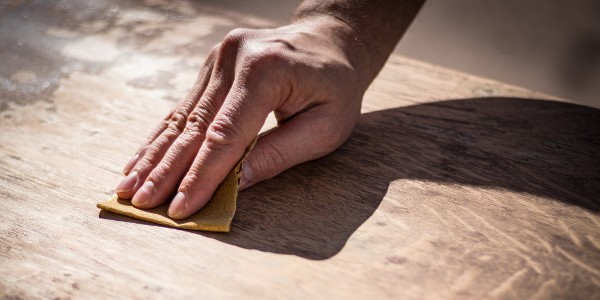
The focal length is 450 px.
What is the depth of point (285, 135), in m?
0.29
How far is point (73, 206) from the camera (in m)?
0.27
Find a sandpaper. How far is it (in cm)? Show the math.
Position in the image: (200, 218)
Opposite edges: (98, 207), (236, 198)
Apparent span = √((236 − 98)² + (207 − 198)²) = 138 px
Physical span ≈ 8.0 cm
Depth = focal length × physical span / apparent span = 450 × 8.0 / 138 = 26.1 cm
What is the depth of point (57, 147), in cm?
32.0
